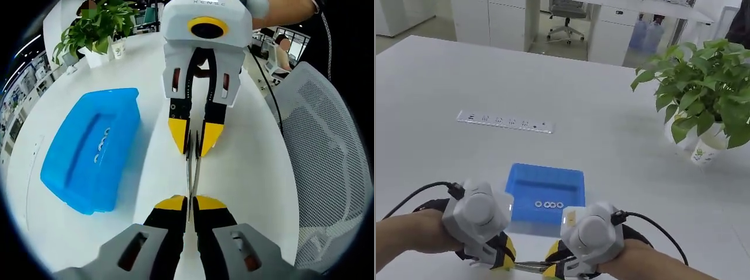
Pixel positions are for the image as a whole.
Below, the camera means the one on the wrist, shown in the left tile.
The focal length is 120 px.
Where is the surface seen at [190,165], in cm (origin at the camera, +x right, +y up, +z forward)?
(0.1, -3.0, 15.2)

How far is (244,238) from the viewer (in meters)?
0.04

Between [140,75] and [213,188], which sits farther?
[140,75]

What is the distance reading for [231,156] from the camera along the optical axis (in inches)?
6.39

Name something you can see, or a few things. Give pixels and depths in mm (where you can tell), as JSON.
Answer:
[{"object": "container", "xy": [88, 158], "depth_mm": 139}, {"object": "mesh office chair", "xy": [327, 152]}, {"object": "tweezers", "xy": [193, 172], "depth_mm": 147}]

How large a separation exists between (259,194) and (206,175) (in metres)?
0.08

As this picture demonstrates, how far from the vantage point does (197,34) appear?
0.06 meters

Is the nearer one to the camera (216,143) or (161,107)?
(216,143)

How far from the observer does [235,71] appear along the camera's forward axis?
0.352ft

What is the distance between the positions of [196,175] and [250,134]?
114mm

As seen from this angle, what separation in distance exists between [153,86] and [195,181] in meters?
0.22

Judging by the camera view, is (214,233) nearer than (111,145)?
Yes

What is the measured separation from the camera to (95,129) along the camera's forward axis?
169mm

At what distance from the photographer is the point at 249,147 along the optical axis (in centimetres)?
17.2

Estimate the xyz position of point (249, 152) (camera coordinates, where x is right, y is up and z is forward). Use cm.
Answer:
(8.8, -1.8, 16.7)

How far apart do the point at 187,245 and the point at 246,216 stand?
2.98 inches

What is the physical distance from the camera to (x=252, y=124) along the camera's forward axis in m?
0.20

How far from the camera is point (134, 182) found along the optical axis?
13.3cm
